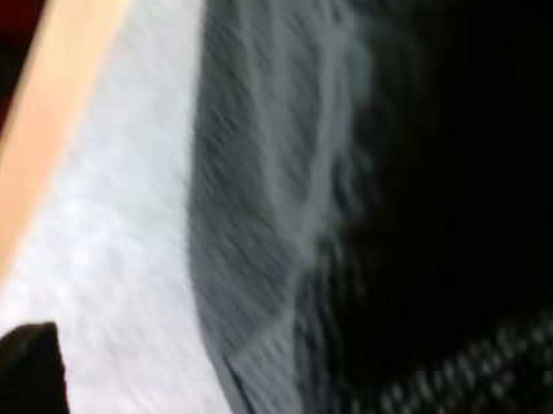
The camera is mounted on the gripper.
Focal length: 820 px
Tell me how far into the scene point (190, 88) sits, measured from the camera.

About 24.9 centimetres

How far is point (550, 71) from where the picture was taken?

About 12.5 centimetres

What distance separates point (98, 340) from the camera?

About 33.9 centimetres

camera to point (136, 84) distance pls

About 28.1 centimetres

What's the depth to point (119, 182)?

About 30.3 centimetres

